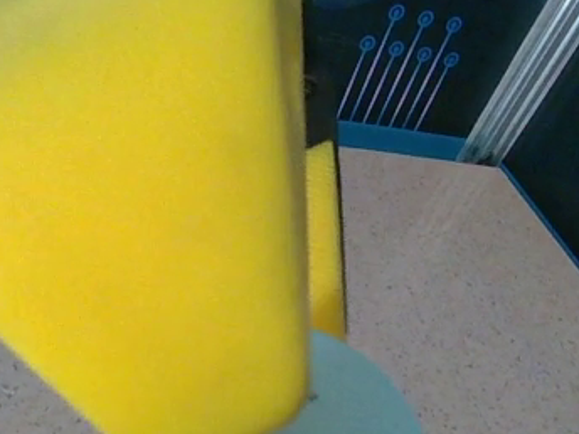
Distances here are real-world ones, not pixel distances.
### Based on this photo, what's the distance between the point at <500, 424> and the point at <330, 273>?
0.44 m

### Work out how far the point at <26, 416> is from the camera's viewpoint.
0.37 m

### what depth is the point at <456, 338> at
0.56 m

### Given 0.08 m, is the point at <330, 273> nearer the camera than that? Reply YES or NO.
NO

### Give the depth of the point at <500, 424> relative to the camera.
0.50 m

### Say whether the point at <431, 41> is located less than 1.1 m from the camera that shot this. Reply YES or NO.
YES

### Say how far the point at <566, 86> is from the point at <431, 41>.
0.17 m

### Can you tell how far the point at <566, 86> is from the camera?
0.82 m

